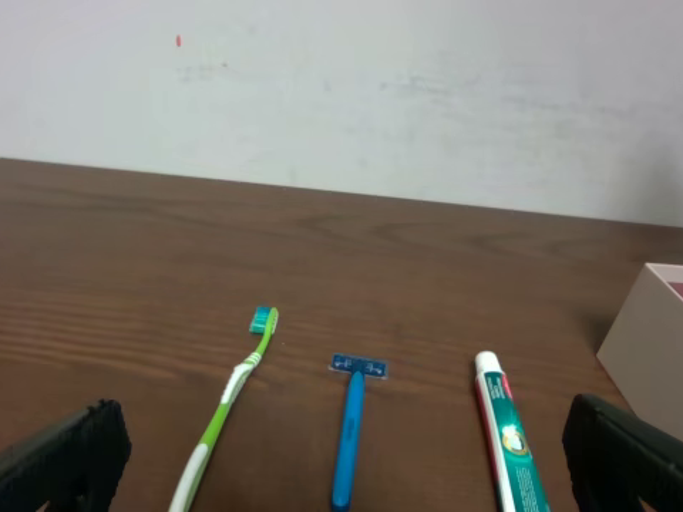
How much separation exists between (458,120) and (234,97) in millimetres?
277

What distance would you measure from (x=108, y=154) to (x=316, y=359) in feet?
1.445

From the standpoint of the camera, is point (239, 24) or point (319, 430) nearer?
point (319, 430)

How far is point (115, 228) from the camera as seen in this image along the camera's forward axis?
1.568 ft

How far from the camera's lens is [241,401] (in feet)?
0.997

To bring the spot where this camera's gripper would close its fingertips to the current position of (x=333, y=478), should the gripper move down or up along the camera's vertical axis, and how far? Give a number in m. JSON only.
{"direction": "down", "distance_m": 0.094}

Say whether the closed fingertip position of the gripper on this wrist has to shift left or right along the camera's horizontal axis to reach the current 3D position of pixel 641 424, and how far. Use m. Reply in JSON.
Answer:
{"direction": "right", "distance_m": 0.053}

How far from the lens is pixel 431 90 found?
552 mm

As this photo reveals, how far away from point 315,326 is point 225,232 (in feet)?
0.582

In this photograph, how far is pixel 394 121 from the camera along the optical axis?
22.54 inches

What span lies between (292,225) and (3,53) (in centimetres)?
40.7

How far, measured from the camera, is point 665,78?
0.539 m

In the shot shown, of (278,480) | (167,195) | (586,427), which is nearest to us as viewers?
(586,427)

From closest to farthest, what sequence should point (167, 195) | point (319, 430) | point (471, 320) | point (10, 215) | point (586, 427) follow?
point (586, 427), point (319, 430), point (471, 320), point (10, 215), point (167, 195)

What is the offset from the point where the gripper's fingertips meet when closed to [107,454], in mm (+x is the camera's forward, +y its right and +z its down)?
(-7, -43, 4)

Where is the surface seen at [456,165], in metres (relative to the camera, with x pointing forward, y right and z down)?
(0.600, 0.148, -0.117)

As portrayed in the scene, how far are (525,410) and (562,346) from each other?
94 millimetres

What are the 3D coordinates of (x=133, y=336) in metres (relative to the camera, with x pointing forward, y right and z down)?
(0.346, -0.157, 0.061)

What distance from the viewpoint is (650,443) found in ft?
0.236

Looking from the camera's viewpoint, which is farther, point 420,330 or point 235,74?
point 235,74

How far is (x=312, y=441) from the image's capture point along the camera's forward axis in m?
0.284

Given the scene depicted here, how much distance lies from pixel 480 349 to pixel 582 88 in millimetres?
366

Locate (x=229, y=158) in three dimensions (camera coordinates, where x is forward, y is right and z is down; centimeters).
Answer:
(60.3, -14.6, -12.7)

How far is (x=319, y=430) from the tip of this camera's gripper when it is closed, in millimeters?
211

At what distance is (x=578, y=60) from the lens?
531 millimetres

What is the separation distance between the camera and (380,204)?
601mm
